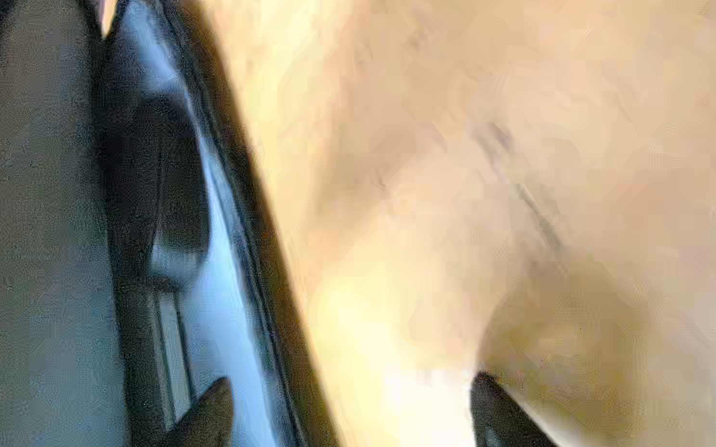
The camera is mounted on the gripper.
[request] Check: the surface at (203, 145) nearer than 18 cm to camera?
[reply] yes
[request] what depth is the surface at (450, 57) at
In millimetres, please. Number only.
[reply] 97
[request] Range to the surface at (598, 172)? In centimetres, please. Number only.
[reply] 8.2
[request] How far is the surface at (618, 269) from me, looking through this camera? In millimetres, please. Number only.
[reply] 83
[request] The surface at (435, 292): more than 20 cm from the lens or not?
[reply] no
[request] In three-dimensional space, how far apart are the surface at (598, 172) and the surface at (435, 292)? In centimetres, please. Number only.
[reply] 5.3
